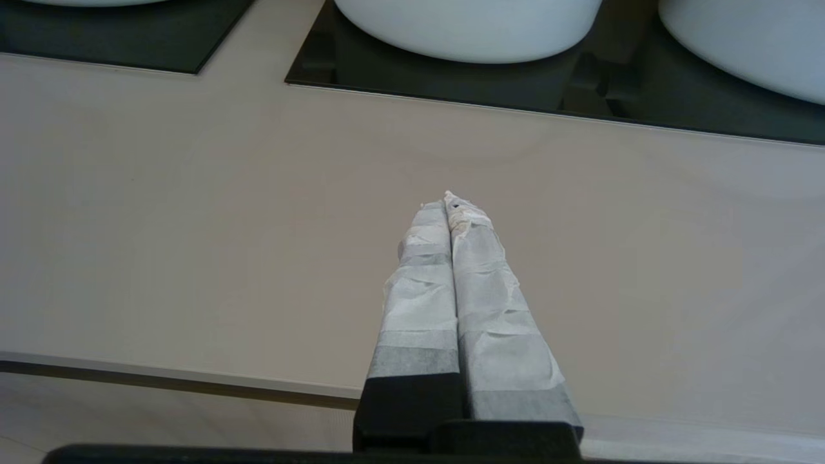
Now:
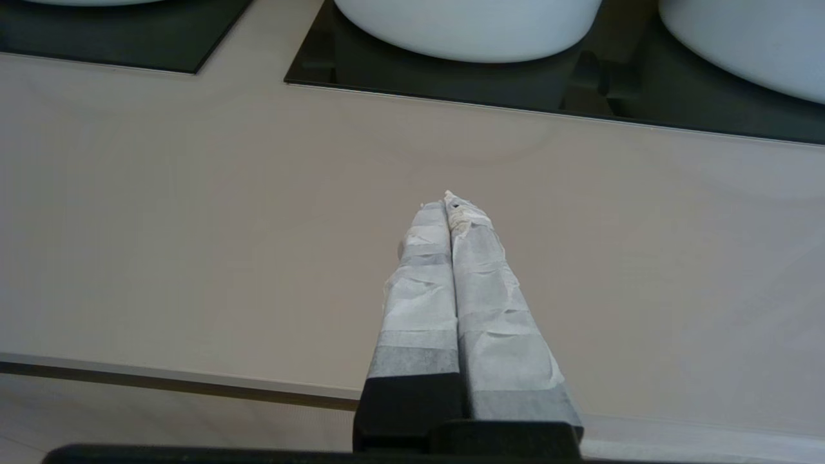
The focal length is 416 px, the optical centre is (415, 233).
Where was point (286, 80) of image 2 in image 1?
[287, 80]
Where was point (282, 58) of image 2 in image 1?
[283, 58]
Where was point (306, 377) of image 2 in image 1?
[307, 376]
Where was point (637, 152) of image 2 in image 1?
[636, 153]
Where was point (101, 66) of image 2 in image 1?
[102, 66]
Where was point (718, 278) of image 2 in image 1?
[717, 278]
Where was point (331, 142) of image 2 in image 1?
[332, 142]
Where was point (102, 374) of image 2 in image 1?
[105, 373]
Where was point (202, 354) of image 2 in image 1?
[204, 354]
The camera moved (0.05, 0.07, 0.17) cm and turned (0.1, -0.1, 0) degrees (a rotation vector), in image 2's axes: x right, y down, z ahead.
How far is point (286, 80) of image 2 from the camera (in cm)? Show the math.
Same point in image 1: (287, 80)
Lens distortion: small
With the camera's turn undone = (287, 80) rotated by (-0.1, 0.1, 0) degrees = (288, 81)
Parallax in x = 288 − 286 = 2 px, too small to triangulate
Depth by eye ≈ 37.4 cm
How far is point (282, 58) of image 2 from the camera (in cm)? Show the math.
Same point in image 1: (283, 58)
Lens distortion: small
With the camera's turn undone = (283, 58) rotated by (-0.1, 0.1, 0) degrees = (284, 59)
Parallax in x = 284 − 282 = 2 px, too small to triangulate
Depth by eye ≈ 39.6 cm
